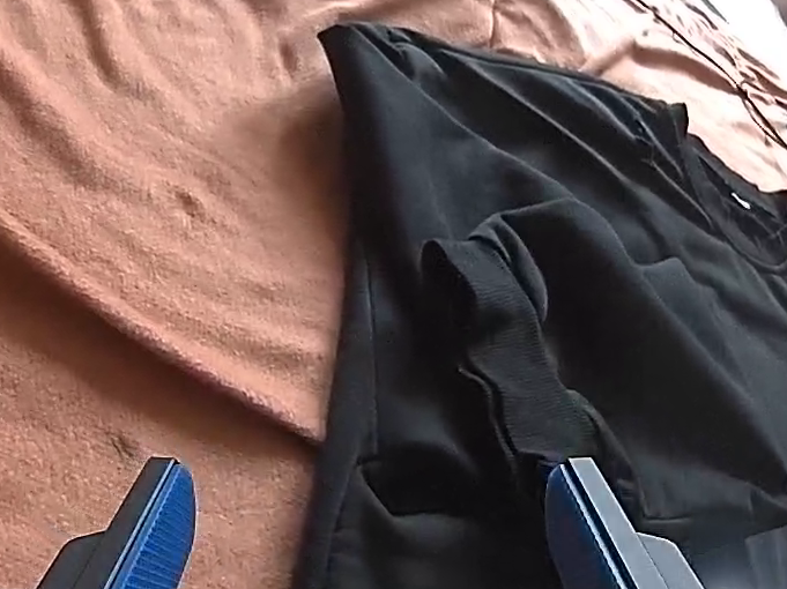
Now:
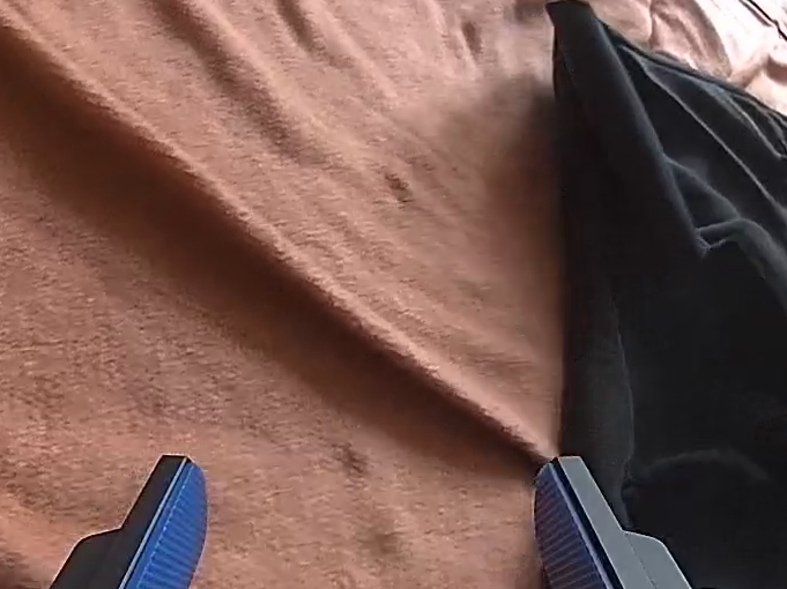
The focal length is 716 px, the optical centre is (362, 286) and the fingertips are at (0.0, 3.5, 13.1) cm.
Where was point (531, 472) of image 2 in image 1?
[308, 454]
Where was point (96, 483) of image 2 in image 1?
out of view
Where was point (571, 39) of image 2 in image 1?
[334, 49]
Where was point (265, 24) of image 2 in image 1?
[75, 69]
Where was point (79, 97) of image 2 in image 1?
out of view
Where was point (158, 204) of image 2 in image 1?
out of view
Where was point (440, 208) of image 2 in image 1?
[233, 218]
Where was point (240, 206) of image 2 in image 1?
[28, 235]
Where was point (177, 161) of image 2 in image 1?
out of view
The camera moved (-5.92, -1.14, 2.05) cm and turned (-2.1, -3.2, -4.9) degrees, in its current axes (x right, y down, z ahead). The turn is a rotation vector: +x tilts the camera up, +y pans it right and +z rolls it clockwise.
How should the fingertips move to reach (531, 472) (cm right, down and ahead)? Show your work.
In image 1: (308, 454)
Lens distortion: small
Corrected for the turn = (308, 454) rotated by (2.1, 3.2, 4.9) degrees = (335, 423)
Disparity in x = 335 − 531 = -196 px
Pixels from centre = 335 − 362 = -27 px
Depth = (focal length × move right − pixels from centre × move ahead) ÷ disparity = (716 × (-5.92) − (-27) × 2.05) ÷ (-196) = (-4238.72 − (-55.35)) ÷ (-196) = -4183.37 ÷ (-196) = 21.3 cm
Right of the camera ≈ 5.3 cm
Down from the camera ≈ 5.8 cm
From the fingertips = (right, down, depth) − fingertips = (5.3, 5.8, 21.3) − (0.0, 3.5, 13.1) = (5.3, 2.3, 8.2) cm
Between the fingers? no
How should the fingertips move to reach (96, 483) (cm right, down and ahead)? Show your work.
In image 1: out of view, so can't triangulate
Depth by eye ≈ 14.5 cm
Right of the camera ≈ -5.8 cm
Down from the camera ≈ 4.3 cm
From the fingertips = (right, down, depth) − fingertips = (-5.8, 4.3, 14.5) − (0.0, 3.5, 13.1) = (-5.8, 0.8, 1.4) cm
Between the fingers? no
